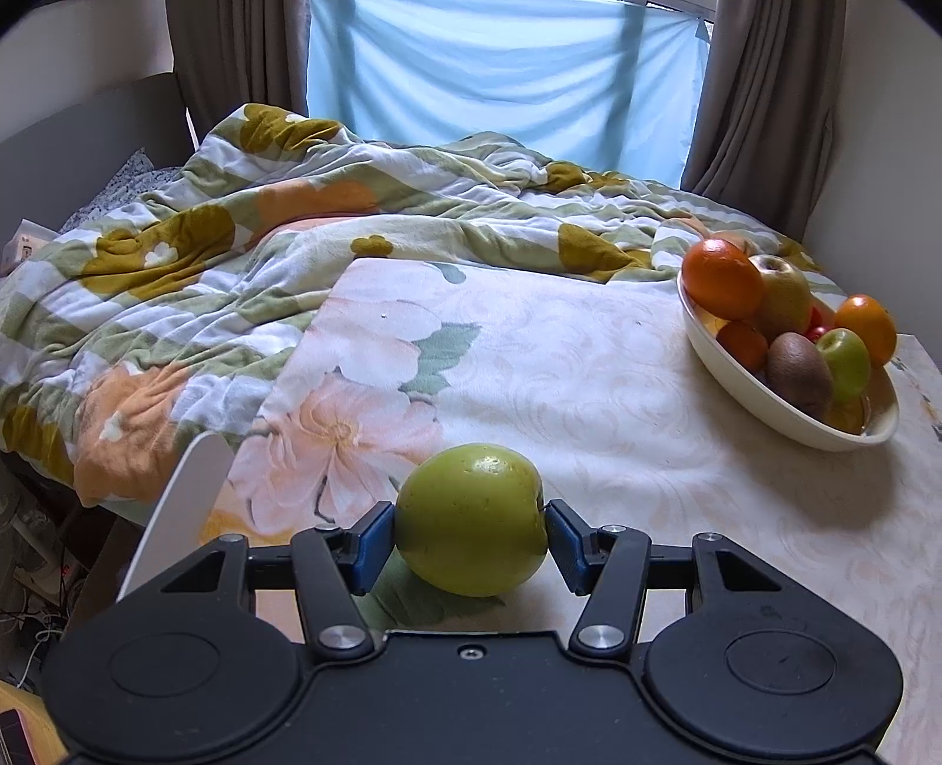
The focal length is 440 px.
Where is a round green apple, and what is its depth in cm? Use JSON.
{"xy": [471, 521], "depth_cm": 12.4}
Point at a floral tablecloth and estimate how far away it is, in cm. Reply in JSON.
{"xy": [589, 376], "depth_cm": 24.1}
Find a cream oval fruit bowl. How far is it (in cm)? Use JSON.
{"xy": [759, 394], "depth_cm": 19.9}
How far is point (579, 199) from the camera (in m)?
0.918
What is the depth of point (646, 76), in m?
1.030
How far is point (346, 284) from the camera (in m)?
0.285
